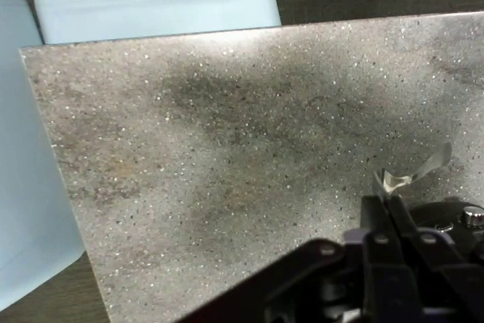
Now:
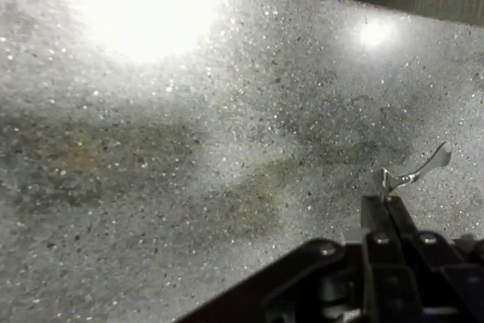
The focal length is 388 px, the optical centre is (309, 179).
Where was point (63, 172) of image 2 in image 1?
[115, 179]
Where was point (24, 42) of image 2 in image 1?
[78, 106]
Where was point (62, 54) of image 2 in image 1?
[99, 109]
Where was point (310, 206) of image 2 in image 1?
[289, 186]
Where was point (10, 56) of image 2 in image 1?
[73, 115]
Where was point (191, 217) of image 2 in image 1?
[199, 200]
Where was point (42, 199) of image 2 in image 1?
[107, 196]
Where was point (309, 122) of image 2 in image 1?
[275, 124]
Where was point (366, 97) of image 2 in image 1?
[321, 97]
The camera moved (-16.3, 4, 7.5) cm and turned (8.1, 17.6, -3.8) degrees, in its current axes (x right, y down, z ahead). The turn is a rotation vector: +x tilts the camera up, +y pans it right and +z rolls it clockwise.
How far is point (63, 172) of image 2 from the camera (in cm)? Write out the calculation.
In image 1: (115, 179)
Lens distortion: small
Without the rotation = (115, 179) rotated by (-8.1, -17.6, 3.8) degrees = (-72, 221)
Disparity in x = -72 - 63 = -135 px
Pixels from centre = -72 - 309 = -381 px
Depth = (focal length * move right - pixels from centre * move ahead) / disparity = (388 * (-16.3) - (-381) * 7.5) / (-135) = (-6324.4 - (-2857.5)) / (-135) = -3466.9 / (-135) = 25.7 cm
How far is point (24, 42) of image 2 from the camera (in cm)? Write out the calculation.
In image 1: (78, 106)
Lens distortion: small
Without the rotation = (78, 106) rotated by (-8.1, -17.6, 3.8) degrees = (-113, 126)
Disparity in x = -113 - 24 = -137 px
Pixels from centre = -113 - 309 = -422 px
Depth = (focal length * move right - pixels from centre * move ahead) / disparity = (388 * (-16.3) - (-422) * 7.5) / (-137) = (-6324.4 - (-3165)) / (-137) = -3159.4 / (-137) = 23.1 cm
